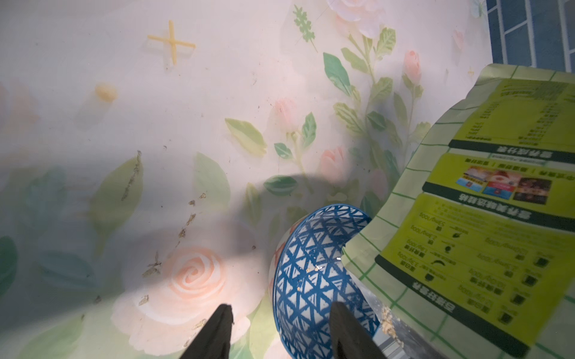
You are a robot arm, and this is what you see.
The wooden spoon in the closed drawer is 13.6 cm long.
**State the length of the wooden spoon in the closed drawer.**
13.6 cm

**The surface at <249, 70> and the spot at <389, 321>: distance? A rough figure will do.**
Approx. 23 cm.

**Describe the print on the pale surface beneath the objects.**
pink flowers and green leaves

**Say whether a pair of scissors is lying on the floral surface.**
No

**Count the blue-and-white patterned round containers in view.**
one

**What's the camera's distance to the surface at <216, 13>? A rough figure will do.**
Approx. 18 cm.

